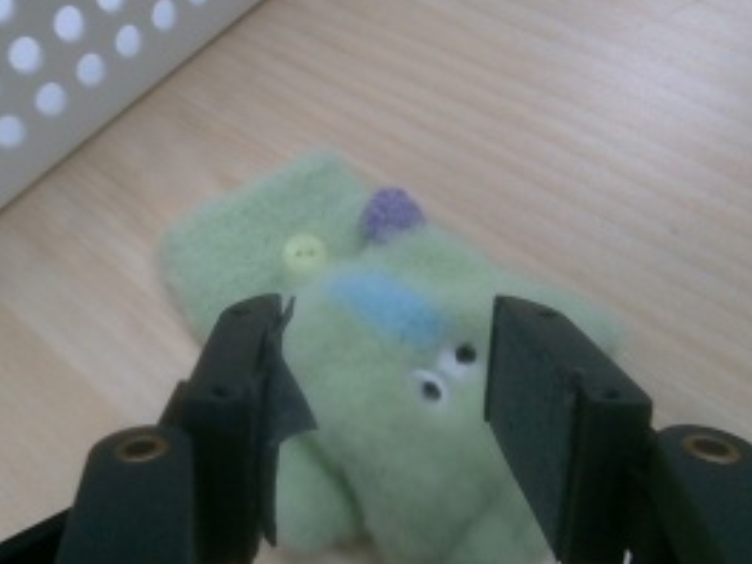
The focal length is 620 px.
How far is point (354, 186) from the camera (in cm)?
17.7
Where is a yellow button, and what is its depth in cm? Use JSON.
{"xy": [303, 249], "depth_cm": 15.9}
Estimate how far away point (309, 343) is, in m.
0.133
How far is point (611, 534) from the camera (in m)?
0.073
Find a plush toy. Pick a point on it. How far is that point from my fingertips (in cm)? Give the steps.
Where the fingertips would meet: at (378, 337), depth ≈ 11.2 cm
Plush toy: at (394, 477), depth ≈ 11.9 cm
Forward = object depth - fingertip depth = 11.9 - 11.2 = 0.7 cm
Right of the fingertips ≈ 0.4 cm
Down from the fingertips ≈ 2.7 cm
Straight-line distance = sqrt(forward^2 + right^2 + down^2) = sqrt(0.7^2 + 0.4^2 + 2.7^2) = 2.8 cm
